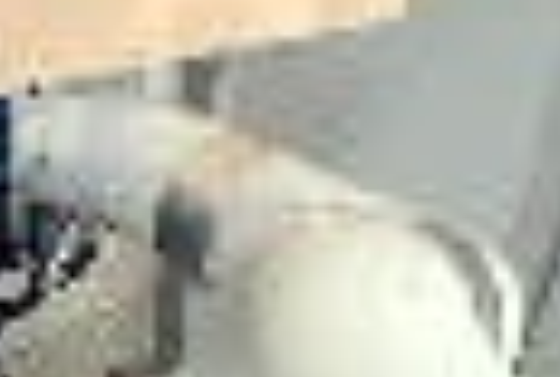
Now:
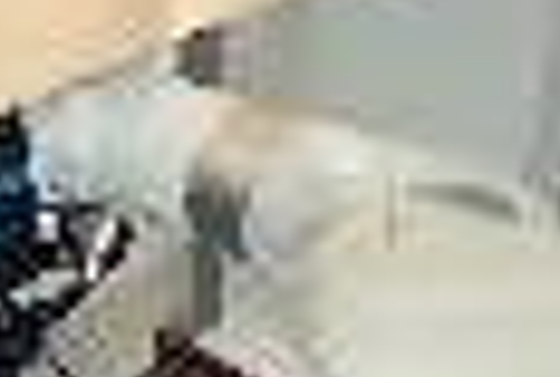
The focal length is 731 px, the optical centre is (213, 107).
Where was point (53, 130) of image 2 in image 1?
[37, 126]
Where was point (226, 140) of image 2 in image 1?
[208, 169]
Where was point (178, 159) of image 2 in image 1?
[156, 180]
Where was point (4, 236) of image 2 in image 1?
out of view
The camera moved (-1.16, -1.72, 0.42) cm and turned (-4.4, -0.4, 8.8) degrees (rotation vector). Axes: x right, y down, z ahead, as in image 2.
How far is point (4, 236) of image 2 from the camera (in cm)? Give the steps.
Match in image 1: out of view, so can't triangulate
Estimated depth ≈ 48.5 cm
